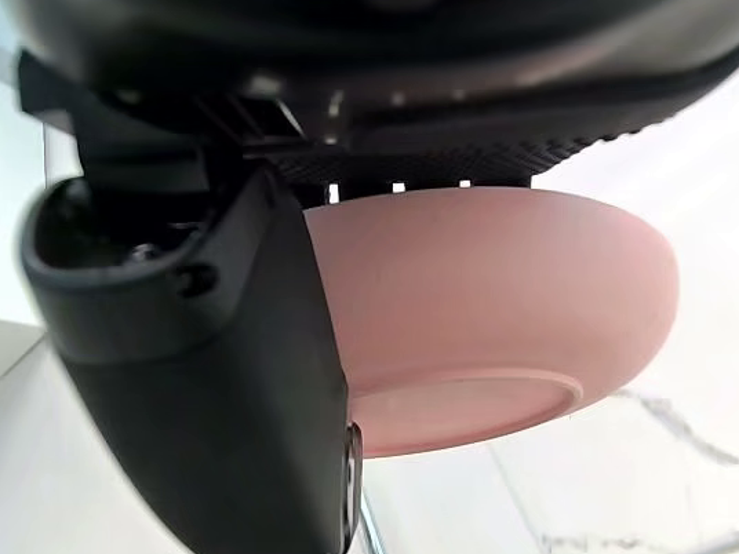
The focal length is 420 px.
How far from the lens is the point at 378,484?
456 millimetres

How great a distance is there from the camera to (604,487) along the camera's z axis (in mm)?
347

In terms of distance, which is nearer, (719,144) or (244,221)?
(244,221)

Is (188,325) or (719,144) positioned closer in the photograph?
(188,325)

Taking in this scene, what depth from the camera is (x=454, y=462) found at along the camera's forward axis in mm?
421

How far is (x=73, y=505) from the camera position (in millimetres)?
717

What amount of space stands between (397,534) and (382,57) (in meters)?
0.49

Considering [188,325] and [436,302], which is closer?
[188,325]

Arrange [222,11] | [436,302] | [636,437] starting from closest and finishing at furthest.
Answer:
[222,11] < [436,302] < [636,437]

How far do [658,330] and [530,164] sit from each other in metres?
0.06

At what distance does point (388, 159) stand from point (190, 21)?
42 mm

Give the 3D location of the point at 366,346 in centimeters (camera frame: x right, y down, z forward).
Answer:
(-0.1, 1.5, 8.6)

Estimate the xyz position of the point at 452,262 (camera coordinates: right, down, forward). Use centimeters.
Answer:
(1.7, -0.3, 8.5)

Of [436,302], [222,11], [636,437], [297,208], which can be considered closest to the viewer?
[222,11]

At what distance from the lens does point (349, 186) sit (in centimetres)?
9.5

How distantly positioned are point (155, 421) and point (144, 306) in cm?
1.5

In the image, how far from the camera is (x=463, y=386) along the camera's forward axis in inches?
5.14

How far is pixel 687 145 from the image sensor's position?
398mm

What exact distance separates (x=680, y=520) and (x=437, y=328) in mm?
382

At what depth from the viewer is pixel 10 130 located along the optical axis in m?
0.95

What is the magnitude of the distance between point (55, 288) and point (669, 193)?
0.49m

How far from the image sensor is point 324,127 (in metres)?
0.05

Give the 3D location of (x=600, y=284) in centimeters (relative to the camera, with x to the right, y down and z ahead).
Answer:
(5.4, 0.2, 9.3)
